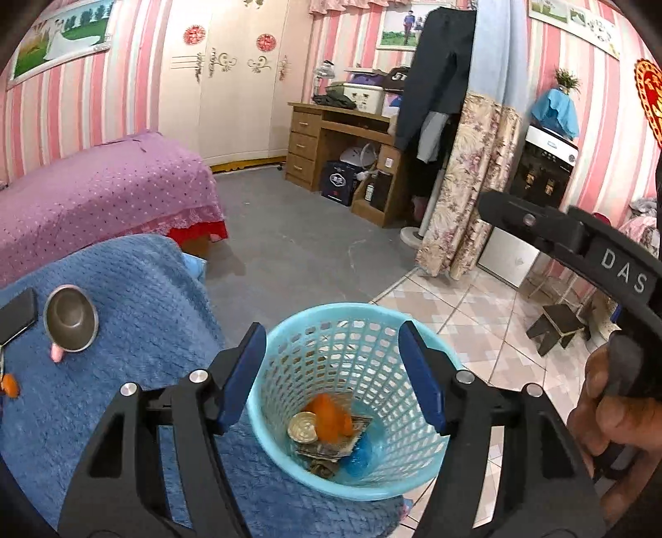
Of the pair the spot at pixel 522,318 and the spot at pixel 493,109, the one farther out is the spot at pixel 522,318.
The z-distance from the camera to the spot at pixel 118,259 is 30.8 cm.
Of the spot at pixel 367,370 and the spot at pixel 439,391, the one farther from the camera is the spot at pixel 367,370.
As the crow flies, the spot at pixel 337,443 to the spot at pixel 522,318 is 133.7 cm.
The camera depth at the spot at pixel 337,443 is 34.7 cm.
Measured from the camera, the spot at pixel 199,69 is 151.3 cm away.
The distance separating the spot at pixel 118,259 and the spot at pixel 367,370 is roughly 45.2 cm.
A straight line from the spot at pixel 439,391 to the spot at pixel 493,109 would be 116.5 cm long.
